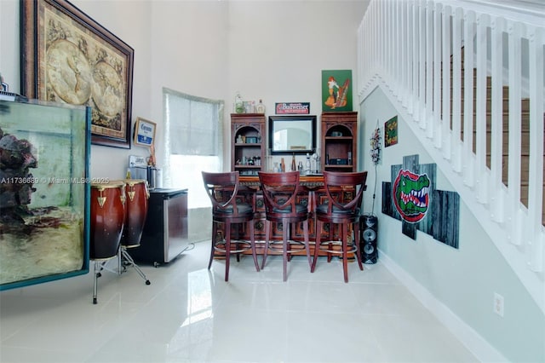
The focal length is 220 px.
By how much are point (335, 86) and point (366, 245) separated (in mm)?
2628

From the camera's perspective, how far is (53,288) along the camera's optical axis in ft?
6.69

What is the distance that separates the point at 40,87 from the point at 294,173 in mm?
2239

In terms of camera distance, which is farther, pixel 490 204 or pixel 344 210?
pixel 344 210

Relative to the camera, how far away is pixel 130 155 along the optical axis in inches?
110

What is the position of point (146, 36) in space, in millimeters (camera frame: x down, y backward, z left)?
(-1972, -3031, 1706)

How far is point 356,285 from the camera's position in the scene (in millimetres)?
2146

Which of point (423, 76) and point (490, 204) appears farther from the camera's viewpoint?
point (423, 76)

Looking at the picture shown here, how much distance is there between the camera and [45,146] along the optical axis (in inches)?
65.6

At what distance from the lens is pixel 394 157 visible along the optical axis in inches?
94.5

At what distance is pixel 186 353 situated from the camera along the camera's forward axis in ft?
4.37

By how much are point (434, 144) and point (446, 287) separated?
1.05 metres

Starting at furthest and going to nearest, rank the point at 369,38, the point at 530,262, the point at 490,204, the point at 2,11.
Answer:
the point at 369,38, the point at 2,11, the point at 490,204, the point at 530,262

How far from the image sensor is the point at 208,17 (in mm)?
3617

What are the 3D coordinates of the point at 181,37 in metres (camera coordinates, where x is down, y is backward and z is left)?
(-2.19, -3.38, 1.37)

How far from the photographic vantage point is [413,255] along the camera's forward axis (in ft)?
6.70

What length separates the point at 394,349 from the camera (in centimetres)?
136

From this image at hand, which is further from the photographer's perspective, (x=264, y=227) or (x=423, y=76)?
(x=264, y=227)

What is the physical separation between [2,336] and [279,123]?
3637 millimetres

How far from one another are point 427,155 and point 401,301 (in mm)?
1233

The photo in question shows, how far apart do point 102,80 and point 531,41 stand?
3342 millimetres

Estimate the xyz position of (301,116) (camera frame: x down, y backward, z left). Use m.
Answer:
(-1.11, -3.81, -0.49)

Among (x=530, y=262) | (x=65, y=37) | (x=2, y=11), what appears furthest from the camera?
(x=65, y=37)
